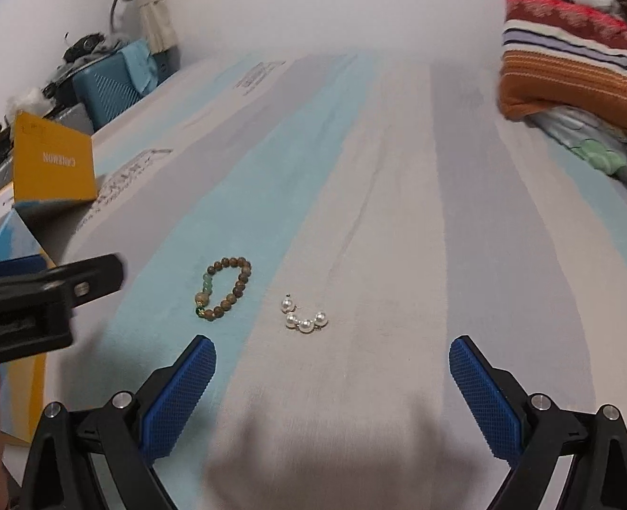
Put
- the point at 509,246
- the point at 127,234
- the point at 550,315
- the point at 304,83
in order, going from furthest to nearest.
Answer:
the point at 304,83 > the point at 127,234 > the point at 509,246 > the point at 550,315

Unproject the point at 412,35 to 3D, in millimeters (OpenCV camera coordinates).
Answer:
(328, -777, 768)

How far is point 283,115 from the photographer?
0.554m

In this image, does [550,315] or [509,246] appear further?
[509,246]

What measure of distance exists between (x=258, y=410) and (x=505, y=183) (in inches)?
16.53

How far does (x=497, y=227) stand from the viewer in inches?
11.19

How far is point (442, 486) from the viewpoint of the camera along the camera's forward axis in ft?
0.417

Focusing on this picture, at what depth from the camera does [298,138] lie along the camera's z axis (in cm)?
46.7

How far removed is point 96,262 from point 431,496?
0.748 ft

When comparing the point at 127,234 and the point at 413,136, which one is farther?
the point at 413,136

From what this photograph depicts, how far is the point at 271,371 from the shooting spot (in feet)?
0.644

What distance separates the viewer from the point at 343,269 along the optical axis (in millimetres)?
257

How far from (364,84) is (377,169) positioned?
439 mm

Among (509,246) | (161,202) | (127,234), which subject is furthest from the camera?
(161,202)

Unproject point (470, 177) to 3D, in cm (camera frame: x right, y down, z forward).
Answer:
(22.2, -11.2, 36.1)

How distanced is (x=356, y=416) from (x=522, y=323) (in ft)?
0.528

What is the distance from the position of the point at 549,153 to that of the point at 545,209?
0.258m

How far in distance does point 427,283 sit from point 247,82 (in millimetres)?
817

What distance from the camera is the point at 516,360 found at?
0.581 feet

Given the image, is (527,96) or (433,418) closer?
(433,418)

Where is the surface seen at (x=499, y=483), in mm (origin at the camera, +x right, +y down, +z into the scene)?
(119, 153, 118)

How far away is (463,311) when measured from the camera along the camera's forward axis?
0.215 meters

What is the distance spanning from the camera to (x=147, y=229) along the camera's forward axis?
32.5 centimetres
